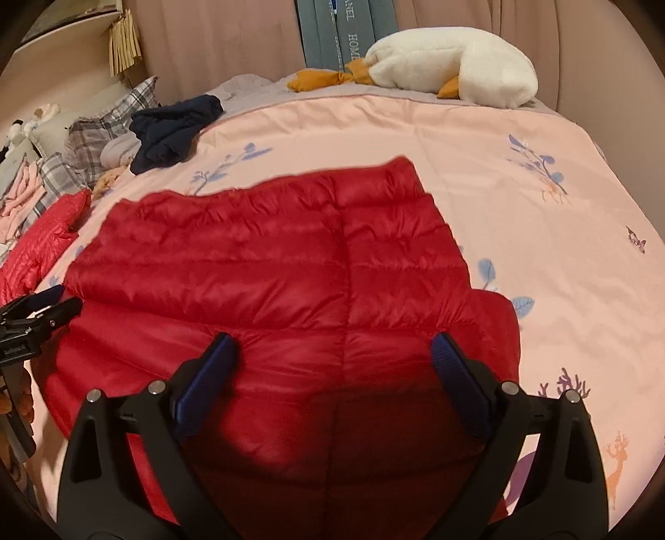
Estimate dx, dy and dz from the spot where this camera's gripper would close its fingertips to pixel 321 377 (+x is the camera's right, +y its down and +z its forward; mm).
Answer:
(-6, 9, -33)

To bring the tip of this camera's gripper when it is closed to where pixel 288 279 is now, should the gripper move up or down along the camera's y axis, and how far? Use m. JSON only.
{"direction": "up", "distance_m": 0.029}

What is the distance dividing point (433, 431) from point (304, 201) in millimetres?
159

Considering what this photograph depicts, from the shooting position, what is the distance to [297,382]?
9.5cm

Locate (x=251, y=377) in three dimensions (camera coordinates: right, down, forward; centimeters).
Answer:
(-3.5, 4.8, 9.7)

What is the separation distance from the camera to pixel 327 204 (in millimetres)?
174

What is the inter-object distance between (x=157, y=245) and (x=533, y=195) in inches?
16.18

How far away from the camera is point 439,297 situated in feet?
0.377

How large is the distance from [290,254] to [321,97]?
49.2cm

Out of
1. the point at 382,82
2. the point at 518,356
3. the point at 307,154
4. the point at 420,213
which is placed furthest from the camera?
the point at 382,82

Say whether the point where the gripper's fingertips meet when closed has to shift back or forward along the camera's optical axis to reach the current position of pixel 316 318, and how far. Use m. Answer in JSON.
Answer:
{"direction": "back", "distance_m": 0.020}

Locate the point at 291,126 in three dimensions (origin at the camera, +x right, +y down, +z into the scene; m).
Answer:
(-0.092, -0.306, 0.502)

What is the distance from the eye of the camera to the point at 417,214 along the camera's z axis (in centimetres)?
16.7

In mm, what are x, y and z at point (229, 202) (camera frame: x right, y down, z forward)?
(-83, -49, 187)

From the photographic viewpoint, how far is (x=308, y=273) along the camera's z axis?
120 millimetres

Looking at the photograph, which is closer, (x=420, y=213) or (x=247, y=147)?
(x=420, y=213)

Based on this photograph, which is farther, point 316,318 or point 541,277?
point 541,277

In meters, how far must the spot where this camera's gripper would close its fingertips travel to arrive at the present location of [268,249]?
0.058

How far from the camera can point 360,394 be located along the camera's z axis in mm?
92

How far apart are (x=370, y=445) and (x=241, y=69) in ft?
5.040

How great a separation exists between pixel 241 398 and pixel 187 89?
1668 mm

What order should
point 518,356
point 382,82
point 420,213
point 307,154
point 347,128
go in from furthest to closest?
1. point 382,82
2. point 347,128
3. point 307,154
4. point 420,213
5. point 518,356

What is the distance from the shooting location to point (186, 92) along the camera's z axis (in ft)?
3.504

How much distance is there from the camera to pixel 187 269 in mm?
123

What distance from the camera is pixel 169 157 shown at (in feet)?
1.722

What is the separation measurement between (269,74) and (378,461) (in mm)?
1479

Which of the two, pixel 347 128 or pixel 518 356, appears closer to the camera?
pixel 518 356
